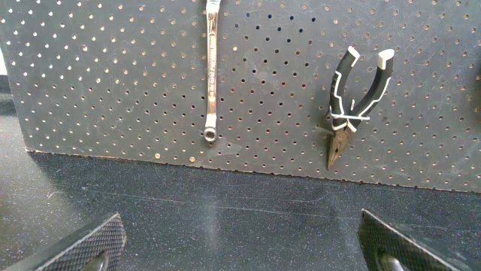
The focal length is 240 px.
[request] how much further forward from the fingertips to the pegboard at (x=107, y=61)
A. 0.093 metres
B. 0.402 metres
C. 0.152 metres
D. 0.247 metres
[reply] D
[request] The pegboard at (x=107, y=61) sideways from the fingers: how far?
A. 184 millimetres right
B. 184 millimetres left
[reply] B
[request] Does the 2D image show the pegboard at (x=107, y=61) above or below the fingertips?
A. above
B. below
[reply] A
